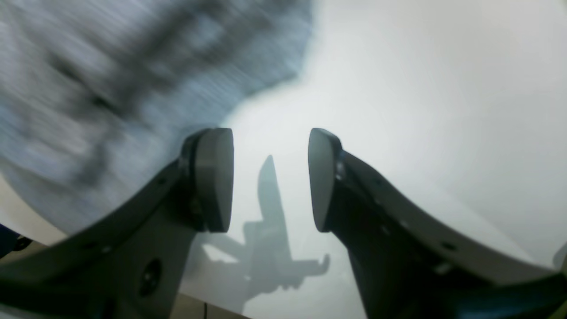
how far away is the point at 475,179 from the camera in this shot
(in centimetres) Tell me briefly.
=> Roughly 22.2 cm.
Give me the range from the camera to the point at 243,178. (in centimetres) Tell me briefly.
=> Looks like 18.5 cm.
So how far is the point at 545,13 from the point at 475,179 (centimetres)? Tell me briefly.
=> approx 15.8 cm
